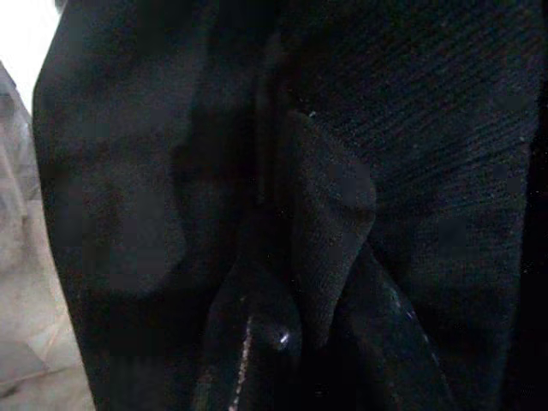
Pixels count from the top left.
Compute the depth of pixel (137,105) in camera coordinates. Use inches. Leave out the unit.
3.8
How far does pixel (249,240) lie from the point of view of this shot, in inches? Leave out the unit.
2.9
Which is closest to the camera between pixel (75,65) and pixel (472,71)?
pixel (472,71)
how far away is pixel (472,71) from pixel (249,240)
Use inches. Leave out the unit.
2.1
